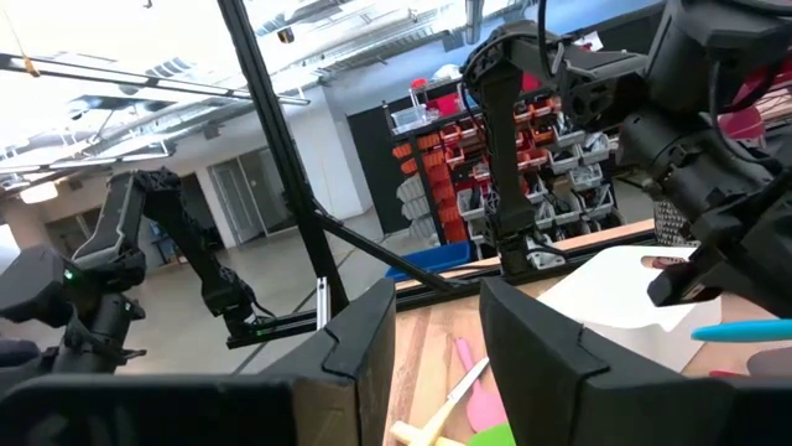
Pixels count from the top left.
1. Where is the metal knife blade left-right relative to the gripper fingers, and how far? No need to be exact.
0.06 m right
2. The pink spatula — how much sideways and how much up or down to line up? No need to be exact.
0.09 m right and 0.29 m down
3. Determine the vertical component, in the gripper camera image, of the metal knife blade's offset from the gripper's pointing line. No need to be exact.
0.30 m down
